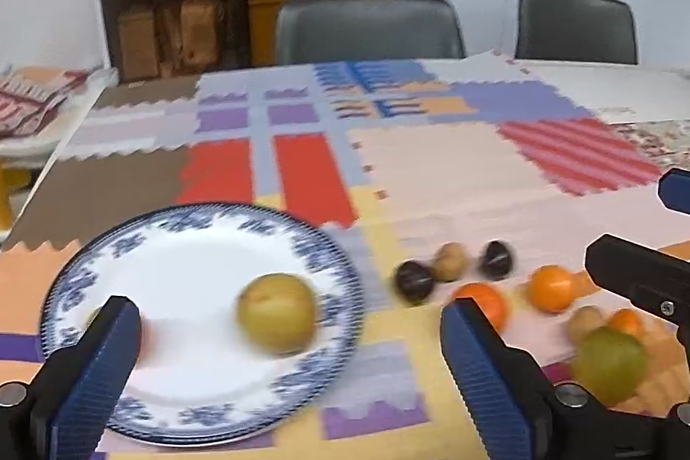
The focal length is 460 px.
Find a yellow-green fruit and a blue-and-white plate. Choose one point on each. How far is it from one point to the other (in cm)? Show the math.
Yellow-green fruit: at (277, 306), depth ≈ 24.6 cm
Blue-and-white plate: at (203, 386), depth ≈ 24.4 cm
Difference across the image ≈ 6.6 cm
Depth difference = 24.6 − 24.4 = 0.2 cm
Straight-line distance = √(difference across the image² + depth difference²) = √(6.6² + 0.2²) = 6.6 cm
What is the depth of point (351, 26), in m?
0.793
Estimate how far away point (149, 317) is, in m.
0.290
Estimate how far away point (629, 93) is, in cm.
66.8
